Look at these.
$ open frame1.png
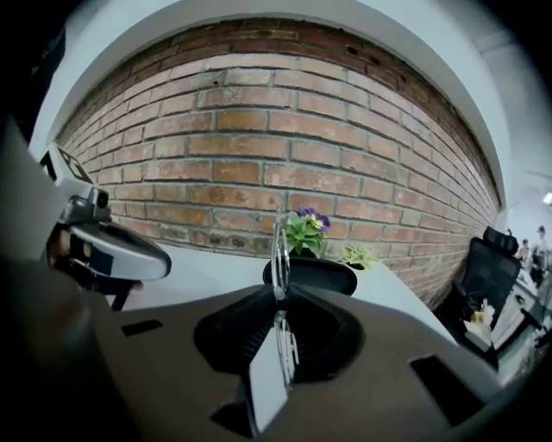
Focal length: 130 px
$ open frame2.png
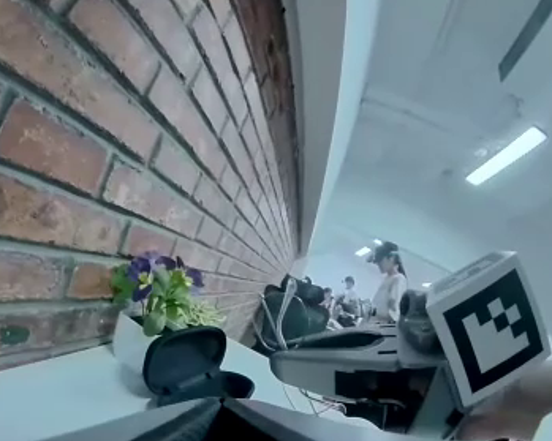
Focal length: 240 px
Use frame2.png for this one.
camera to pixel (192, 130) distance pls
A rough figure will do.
I'd say 0.33 m.
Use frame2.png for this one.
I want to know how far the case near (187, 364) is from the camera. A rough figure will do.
Approximately 0.24 m.
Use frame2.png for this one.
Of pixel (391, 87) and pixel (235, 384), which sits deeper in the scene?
Pixel (391, 87) is farther.
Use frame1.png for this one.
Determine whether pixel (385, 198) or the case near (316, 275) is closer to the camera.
It's the case near (316, 275).
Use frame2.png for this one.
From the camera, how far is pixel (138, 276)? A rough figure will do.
Approximately 0.25 m.
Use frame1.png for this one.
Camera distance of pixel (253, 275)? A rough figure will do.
It's about 0.28 m away.
